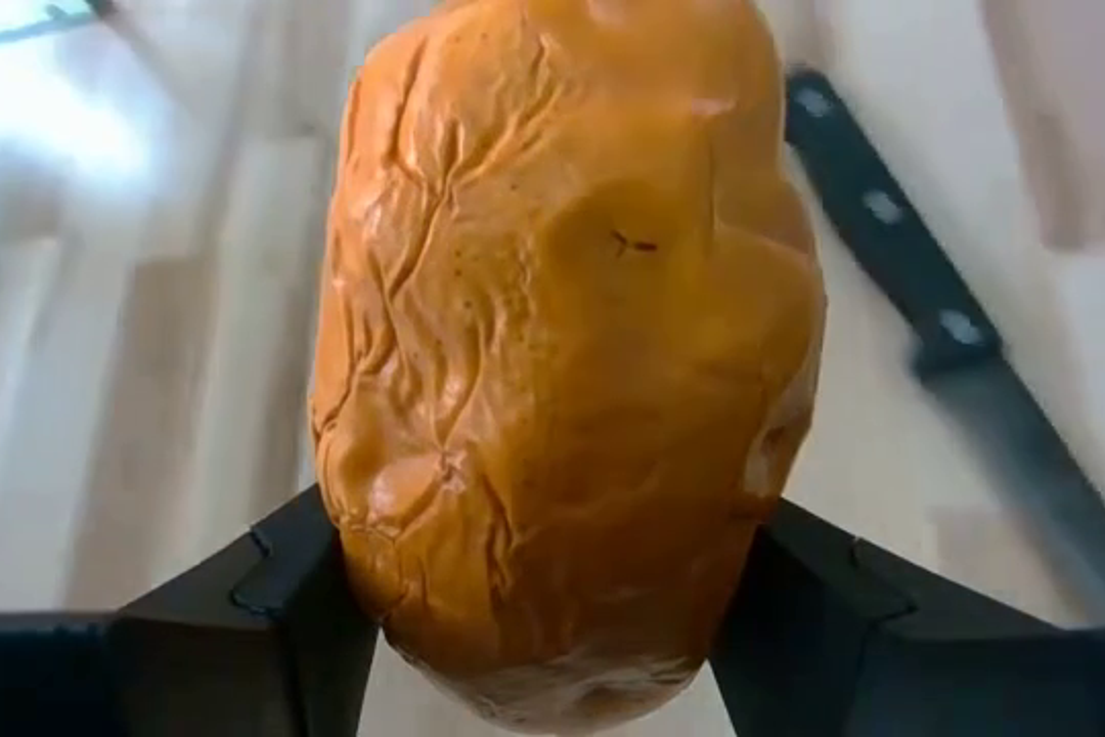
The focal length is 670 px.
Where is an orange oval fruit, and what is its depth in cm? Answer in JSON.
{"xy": [565, 351], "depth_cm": 5.9}
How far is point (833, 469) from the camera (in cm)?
17.9
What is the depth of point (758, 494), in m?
0.067
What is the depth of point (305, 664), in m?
0.066
